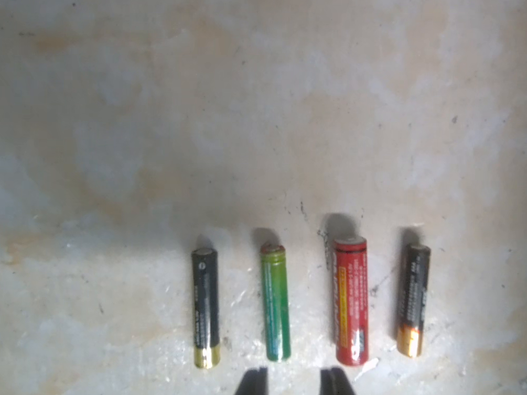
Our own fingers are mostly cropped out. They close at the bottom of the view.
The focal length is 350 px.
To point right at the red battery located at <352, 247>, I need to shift 2cm right and 1cm up.
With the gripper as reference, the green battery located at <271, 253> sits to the left.
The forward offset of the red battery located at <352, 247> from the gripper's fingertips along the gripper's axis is 5cm.
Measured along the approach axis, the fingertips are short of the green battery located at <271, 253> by 5cm.
